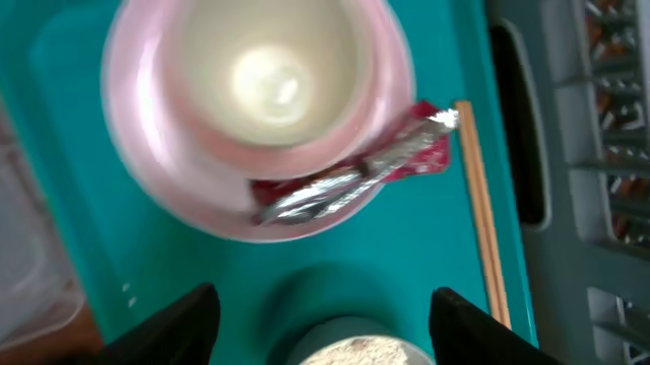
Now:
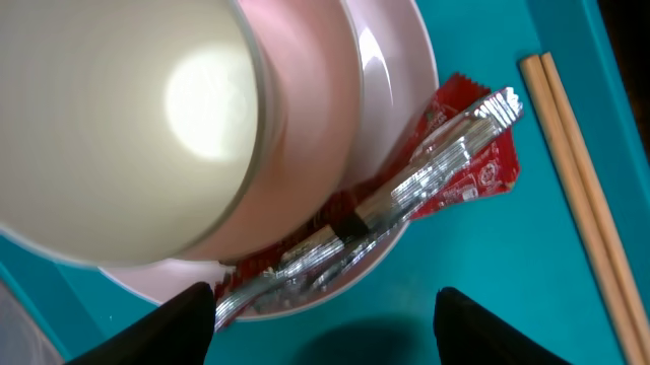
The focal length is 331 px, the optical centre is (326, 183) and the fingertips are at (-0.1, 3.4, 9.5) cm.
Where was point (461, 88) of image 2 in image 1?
[424, 107]
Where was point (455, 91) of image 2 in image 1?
[421, 108]
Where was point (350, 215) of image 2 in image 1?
[360, 162]
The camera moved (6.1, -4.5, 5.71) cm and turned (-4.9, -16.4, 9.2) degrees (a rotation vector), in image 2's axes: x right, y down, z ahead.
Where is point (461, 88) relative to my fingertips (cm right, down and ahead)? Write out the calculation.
In image 1: (424, 107)
Lens distortion: small
Without the rotation = (424, 107) rotated by (4.9, 16.4, -9.2) degrees = (525, 38)
Disparity in x = 525 - 461 = 64 px
Pixels from centre = 525 - 326 = 199 px
Depth = (focal length * move right - pixels from centre * move ahead) / disparity = (331 * 6.1 - 199 * 5.71) / 64 = (2019.1 - 1136.29) / 64 = 882.81 / 64 = 13.8 cm
Right of the camera = (x - centre x) * depth / focal length = (461 - 326) * 13.8 / 331 = 5.6 cm
Down from the camera = (y - centre y) * depth / focal length = (88 - 183) * 13.8 / 331 = -4.0 cm
From the fingertips = (right, down, depth) - fingertips = (5.6, -4.0, 13.8) - (-0.1, 3.4, 9.5) = (5.7, -7.4, 4.3) cm
Between the fingers? no
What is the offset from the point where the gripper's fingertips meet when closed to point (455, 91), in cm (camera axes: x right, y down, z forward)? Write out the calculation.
In image 1: (421, 108)
Lens distortion: small
Without the rotation = (421, 108) rotated by (4.9, 16.4, -9.2) degrees = (521, 40)
Disparity in x = 521 - 455 = 66 px
Pixels from centre = 521 - 326 = 195 px
Depth = (focal length * move right - pixels from centre * move ahead) / disparity = (331 * 6.1 - 195 * 5.71) / 66 = (2019.1 - 1113.45) / 66 = 905.65 / 66 = 13.7 cm
Right of the camera = (x - centre x) * depth / focal length = (455 - 326) * 13.7 / 331 = 5.3 cm
Down from the camera = (y - centre y) * depth / focal length = (91 - 183) * 13.7 / 331 = -3.8 cm
From the fingertips = (right, down, depth) - fingertips = (5.3, -3.8, 13.7) - (-0.1, 3.4, 9.5) = (5.4, -7.2, 4.2) cm
Between the fingers? no
